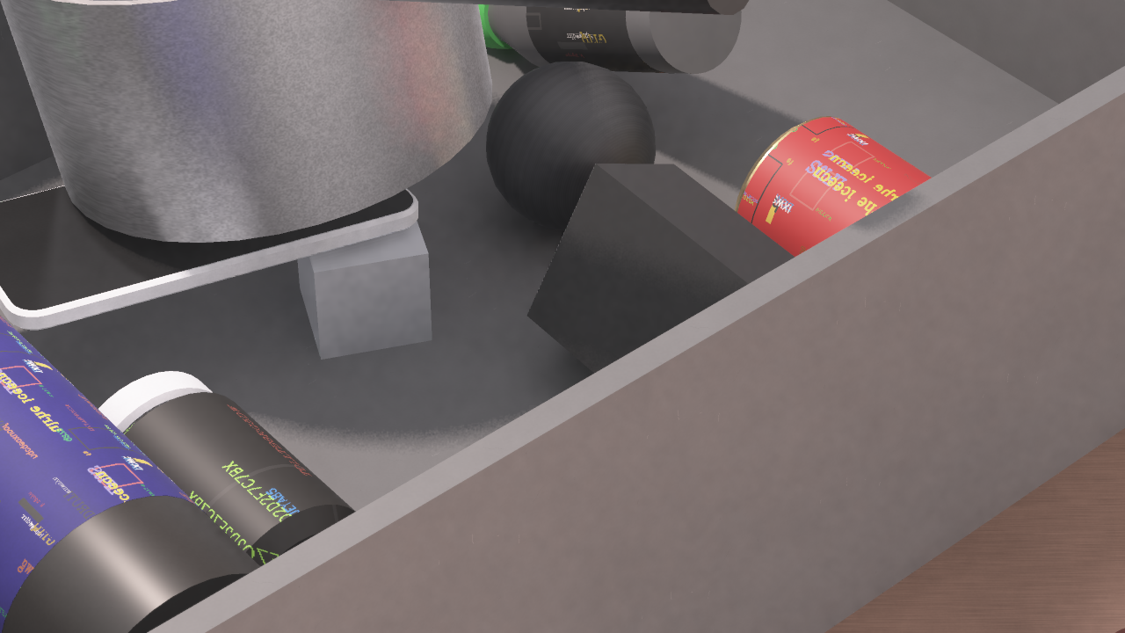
the block @ column 368, row 294 camera range = 97.6 cm
depth to pixel column 106, row 407 = 88.7 cm
estimated depth of the ball @ column 563, row 136 = 100.2 cm
depth of pixel column 378, row 27 = 90.2 cm
the ball @ column 563, row 136 ↔ the block @ column 368, row 294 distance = 9.8 cm
